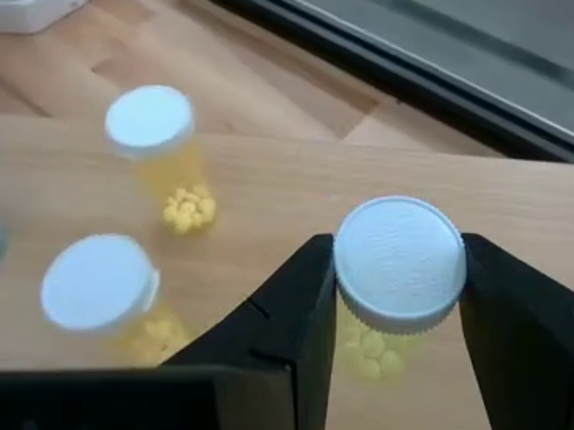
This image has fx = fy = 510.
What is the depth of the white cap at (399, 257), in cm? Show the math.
Physical span ≈ 2.7 cm
Endpoints: (399, 196), (399, 334)
Apparent span = 334 − 196 = 138 px
Distance from the camera = focal length × physical span ÷ apparent span = 510 × 2.7 ÷ 138 = 10.0 cm
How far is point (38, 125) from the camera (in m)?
0.235
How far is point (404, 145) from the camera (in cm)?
29.5
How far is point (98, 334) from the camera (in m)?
0.123
